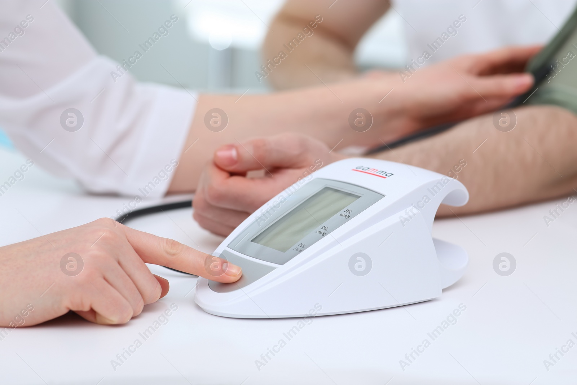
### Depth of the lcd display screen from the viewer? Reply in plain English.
I'd estimate 0.404 metres.

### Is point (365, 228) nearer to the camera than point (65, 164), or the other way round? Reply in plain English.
Point (365, 228) is closest.

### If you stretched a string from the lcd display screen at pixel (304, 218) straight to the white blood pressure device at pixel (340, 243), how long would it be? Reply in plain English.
About 0.042 metres, straight-line.

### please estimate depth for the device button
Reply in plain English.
Around 0.376 metres.

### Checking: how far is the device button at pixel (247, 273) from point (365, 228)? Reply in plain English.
The distance is about 0.071 metres.

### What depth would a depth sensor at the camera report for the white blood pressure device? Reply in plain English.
About 0.369 metres from the camera.

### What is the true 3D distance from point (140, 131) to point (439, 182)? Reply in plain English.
My estimate is 0.308 metres.

